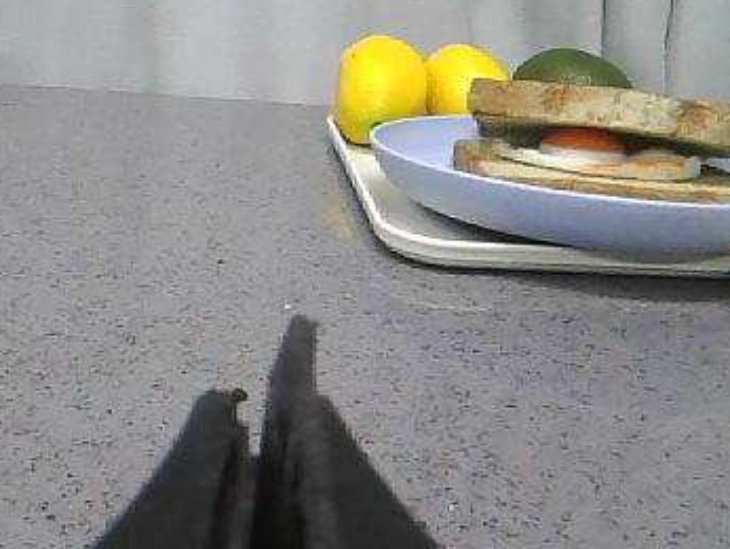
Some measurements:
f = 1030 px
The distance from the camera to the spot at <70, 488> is 28.6 centimetres.
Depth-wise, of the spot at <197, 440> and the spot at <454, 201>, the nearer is the spot at <197, 440>.
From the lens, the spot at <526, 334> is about 42.2 centimetres away.
